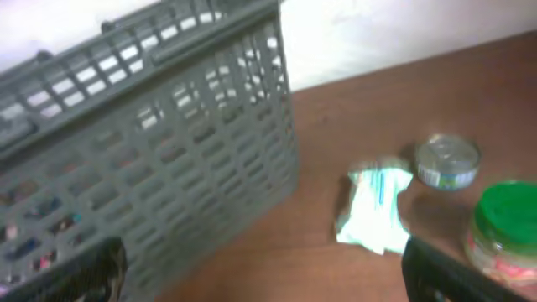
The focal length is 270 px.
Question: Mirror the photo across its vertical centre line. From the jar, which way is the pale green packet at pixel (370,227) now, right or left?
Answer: right

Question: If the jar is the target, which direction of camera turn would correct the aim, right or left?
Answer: right

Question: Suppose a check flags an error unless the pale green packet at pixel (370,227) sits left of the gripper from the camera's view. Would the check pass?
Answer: no

